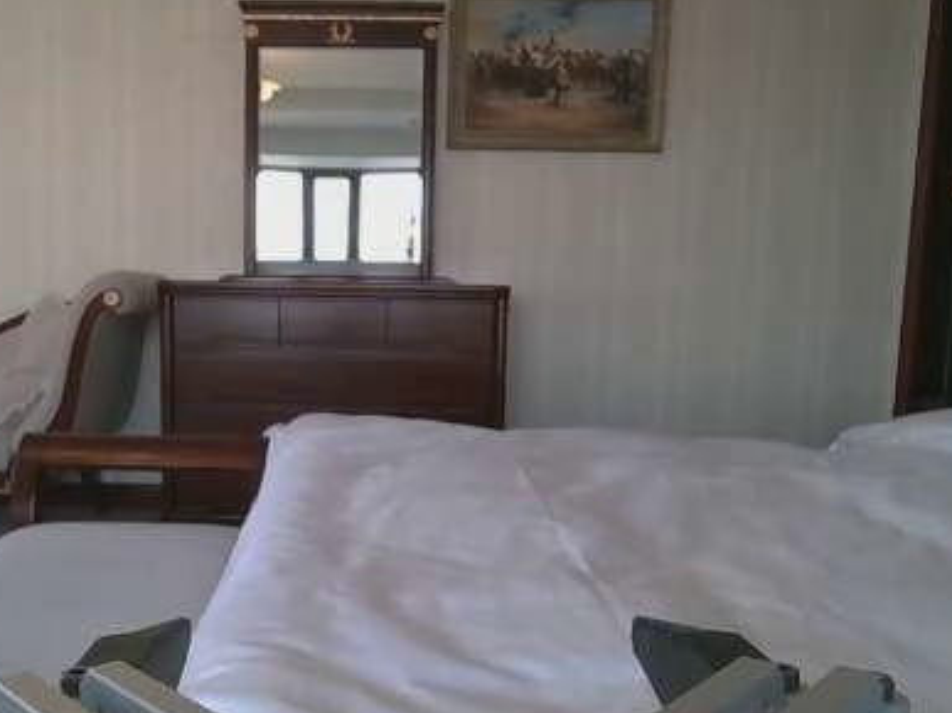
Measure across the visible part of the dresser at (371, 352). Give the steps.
Real size ~ 113.7 cm
Edge pixels: (164, 357), (506, 349)
Size in pixels = sqrt((506 - 164)**2 + (357 - 349)**2) = 342 px
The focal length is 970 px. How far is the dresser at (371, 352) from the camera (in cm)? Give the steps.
Distance = focal length * real size / size in pixels = 970 * 113.7 / 342 = 322.5 cm
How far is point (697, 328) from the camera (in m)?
3.687
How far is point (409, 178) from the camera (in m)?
3.595
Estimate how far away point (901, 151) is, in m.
3.593
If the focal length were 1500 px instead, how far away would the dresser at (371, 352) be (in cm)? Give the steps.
Distance = focal length * real size / size in pixels = 1500 * 113.7 / 342 = 498.7 cm
